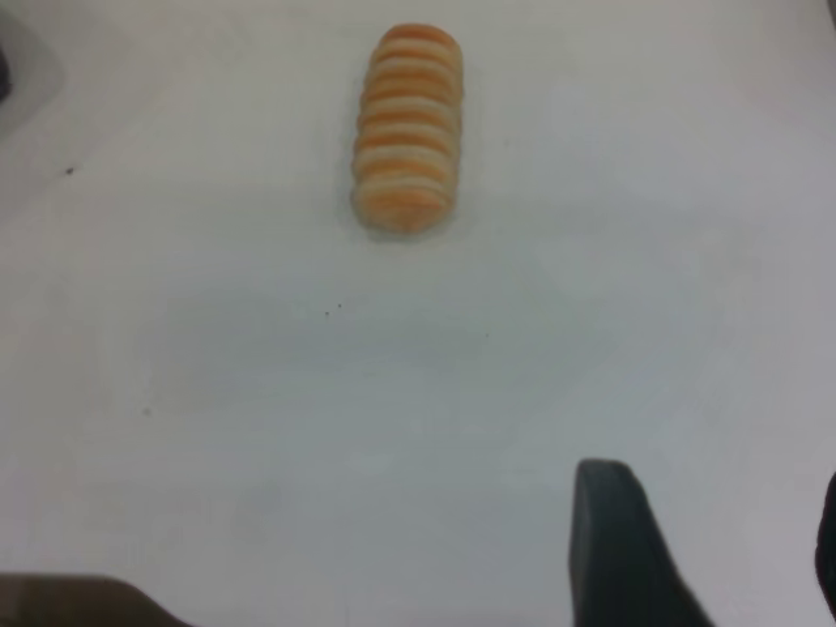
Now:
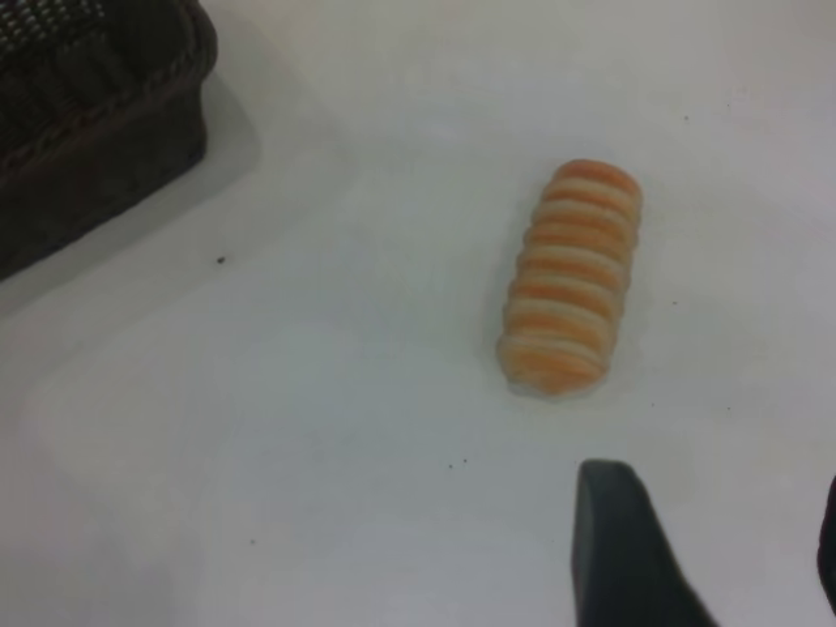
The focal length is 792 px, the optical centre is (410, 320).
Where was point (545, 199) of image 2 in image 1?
[374, 62]
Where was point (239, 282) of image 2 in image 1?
[93, 186]
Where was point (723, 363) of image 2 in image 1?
[554, 186]
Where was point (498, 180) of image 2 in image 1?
[330, 61]
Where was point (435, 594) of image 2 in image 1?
[331, 422]
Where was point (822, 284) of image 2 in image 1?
[627, 108]
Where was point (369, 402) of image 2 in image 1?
[241, 272]
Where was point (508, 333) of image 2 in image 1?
[359, 183]
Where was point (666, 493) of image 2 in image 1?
[522, 300]
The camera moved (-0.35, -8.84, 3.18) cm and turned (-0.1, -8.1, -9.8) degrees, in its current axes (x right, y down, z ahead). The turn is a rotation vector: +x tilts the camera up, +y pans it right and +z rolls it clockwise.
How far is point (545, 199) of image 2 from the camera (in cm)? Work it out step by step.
Same point in image 1: (374, 62)
Lens distortion: small
Without the rotation = (374, 62) rotated by (0.1, 8.1, 9.8) degrees = (531, 66)
Parallax in y = 66 - 199 = -133 px
Pixels from centre = 66 - 320 = -254 px
Depth = (focal length · move down - pixels from centre · move ahead) / parallax = (792 · (-8.84) - (-254) · 3.18) / (-133) = (-7001.28 - (-807.72)) / (-133) = -6193.56 / (-133) = 46.6 cm
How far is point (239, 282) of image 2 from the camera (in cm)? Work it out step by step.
Same point in image 1: (93, 186)
Lens distortion: small
Without the rotation = (93, 186) rotated by (0.1, 8.1, 9.8) degrees = (242, 150)
Parallax in y = 150 - 282 = -132 px
Pixels from centre = 150 - 320 = -170 px
Depth = (focal length · move down - pixels from centre · move ahead) / parallax = (792 · (-8.84) - (-170) · 3.18) / (-132) = (-7001.28 - (-540.6)) / (-132) = -6460.68 / (-132) = 48.9 cm
